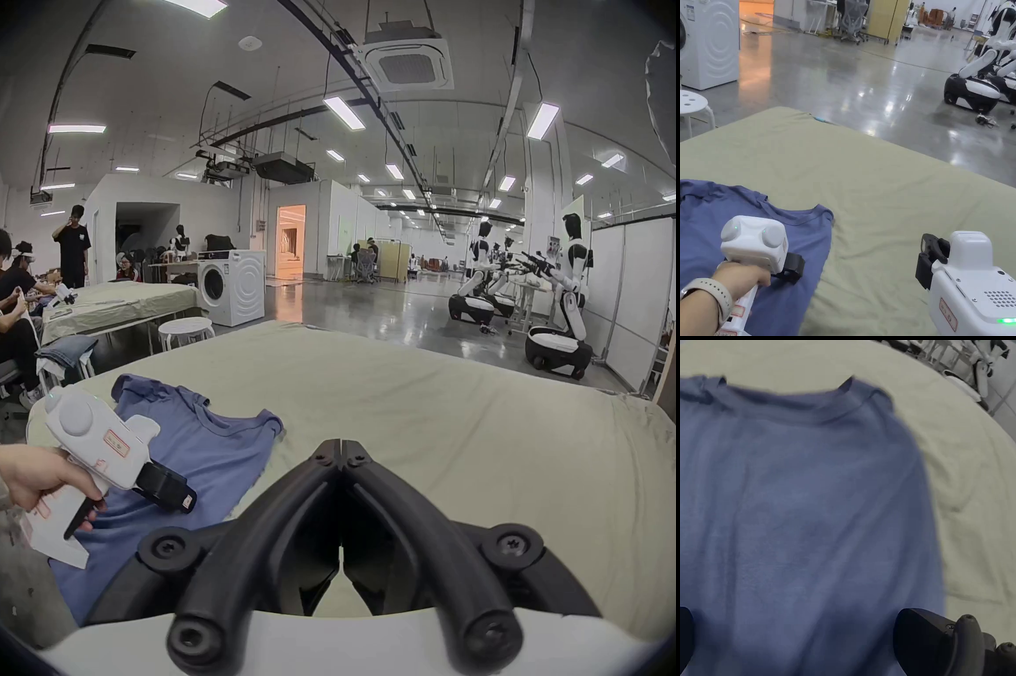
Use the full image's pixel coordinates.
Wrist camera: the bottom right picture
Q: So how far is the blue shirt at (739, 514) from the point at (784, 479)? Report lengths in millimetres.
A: 39 millimetres.
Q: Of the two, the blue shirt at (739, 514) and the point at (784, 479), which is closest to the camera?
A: The blue shirt at (739, 514).
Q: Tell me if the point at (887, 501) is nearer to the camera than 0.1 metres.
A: No.
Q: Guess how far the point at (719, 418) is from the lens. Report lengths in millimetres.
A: 128 millimetres.
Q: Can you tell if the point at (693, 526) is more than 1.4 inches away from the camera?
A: Yes.
